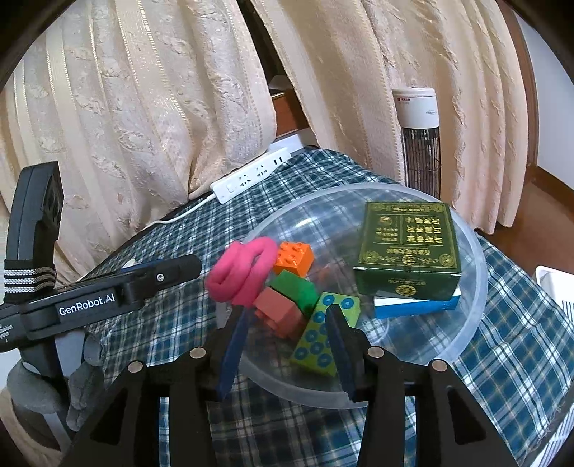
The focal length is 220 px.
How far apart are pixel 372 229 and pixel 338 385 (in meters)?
0.107

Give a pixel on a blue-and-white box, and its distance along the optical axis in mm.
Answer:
(416, 305), 128 mm

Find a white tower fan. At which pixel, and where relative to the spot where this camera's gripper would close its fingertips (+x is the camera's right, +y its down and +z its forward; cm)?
(420, 140), offset (32.4, -31.4, 29.4)

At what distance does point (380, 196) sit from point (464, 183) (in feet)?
2.254

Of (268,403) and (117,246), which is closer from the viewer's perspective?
(268,403)

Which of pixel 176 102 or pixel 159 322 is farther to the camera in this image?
pixel 176 102

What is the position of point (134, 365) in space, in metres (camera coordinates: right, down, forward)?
(-0.059, 0.043, 0.062)

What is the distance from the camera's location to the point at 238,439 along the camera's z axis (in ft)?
0.376

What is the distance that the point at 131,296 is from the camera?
0.301ft

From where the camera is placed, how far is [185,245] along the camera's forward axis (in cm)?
36.3

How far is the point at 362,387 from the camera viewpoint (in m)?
0.062

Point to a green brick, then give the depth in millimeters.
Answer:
(298, 289), 163 millimeters

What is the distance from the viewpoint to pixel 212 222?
39.1 centimetres

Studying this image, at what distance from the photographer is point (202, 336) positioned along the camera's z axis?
20.0cm

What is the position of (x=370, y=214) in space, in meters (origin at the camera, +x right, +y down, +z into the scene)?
(0.058, -0.028, 0.150)

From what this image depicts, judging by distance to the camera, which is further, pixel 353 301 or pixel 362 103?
pixel 362 103

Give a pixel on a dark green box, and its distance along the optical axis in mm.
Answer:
[409, 248], 118 mm

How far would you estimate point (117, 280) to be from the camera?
0.288 feet

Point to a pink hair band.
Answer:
[244,273]

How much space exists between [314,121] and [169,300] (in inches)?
18.98

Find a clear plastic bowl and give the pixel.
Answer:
[470, 287]

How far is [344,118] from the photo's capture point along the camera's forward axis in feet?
1.485

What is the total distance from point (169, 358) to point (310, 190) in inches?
12.02
